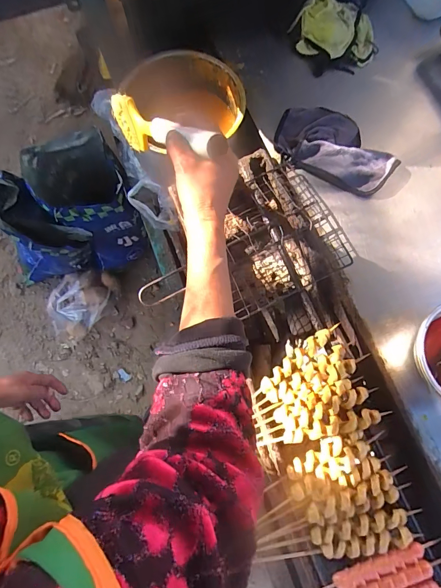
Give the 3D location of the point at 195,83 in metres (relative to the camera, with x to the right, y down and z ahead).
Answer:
(-0.049, -0.413, 0.690)

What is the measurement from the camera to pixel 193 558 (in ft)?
0.630

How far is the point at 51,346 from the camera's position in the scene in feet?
4.130

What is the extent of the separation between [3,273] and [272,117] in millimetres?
1113

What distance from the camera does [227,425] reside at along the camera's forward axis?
0.261 metres

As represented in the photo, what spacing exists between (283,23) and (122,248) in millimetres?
718

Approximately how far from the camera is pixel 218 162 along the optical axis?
36.2cm

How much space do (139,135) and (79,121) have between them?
1.039m

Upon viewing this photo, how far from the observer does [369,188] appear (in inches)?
23.96

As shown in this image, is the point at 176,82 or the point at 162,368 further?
the point at 176,82

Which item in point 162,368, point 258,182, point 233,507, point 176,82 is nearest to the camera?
point 233,507

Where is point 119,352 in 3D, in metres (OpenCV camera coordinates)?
(-0.368, 0.214, 1.277)

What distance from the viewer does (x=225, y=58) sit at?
2.232ft

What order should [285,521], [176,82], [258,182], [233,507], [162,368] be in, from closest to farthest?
[233,507]
[162,368]
[285,521]
[258,182]
[176,82]

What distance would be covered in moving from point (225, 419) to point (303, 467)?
29.3 cm

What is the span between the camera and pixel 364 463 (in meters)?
0.482

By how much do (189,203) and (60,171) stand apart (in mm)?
800

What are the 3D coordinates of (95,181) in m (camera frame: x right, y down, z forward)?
(-0.360, -0.324, 1.015)

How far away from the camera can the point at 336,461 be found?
1.608 ft

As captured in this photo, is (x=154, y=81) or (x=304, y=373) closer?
(x=304, y=373)

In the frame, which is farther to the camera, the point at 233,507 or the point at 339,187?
the point at 339,187

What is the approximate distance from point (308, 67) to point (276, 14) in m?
0.170

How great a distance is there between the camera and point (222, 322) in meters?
0.307
